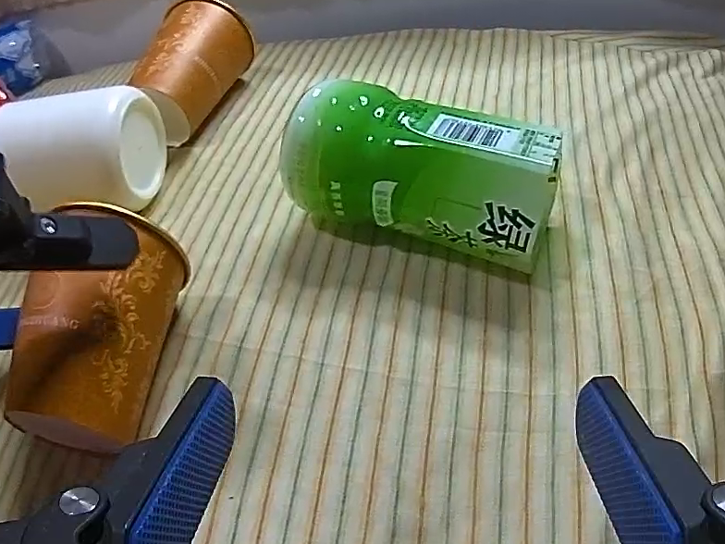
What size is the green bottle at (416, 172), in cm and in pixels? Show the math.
True size: about 11.6 cm
Endpoints: (281, 140), (552, 205)
Size in the image = sqrt((552 - 281)^2 + (205 - 140)^2) = 279 px
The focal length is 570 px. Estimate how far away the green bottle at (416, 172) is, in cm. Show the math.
Distance from the camera = focal length * true size / size in the image = 570 * 11.6 / 279 = 23.7 cm
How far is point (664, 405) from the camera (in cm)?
19.2
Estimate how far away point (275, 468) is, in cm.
19.2
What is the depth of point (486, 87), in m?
0.351
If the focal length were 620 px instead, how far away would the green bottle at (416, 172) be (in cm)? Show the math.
Distance from the camera = focal length * true size / size in the image = 620 * 11.6 / 279 = 25.8 cm
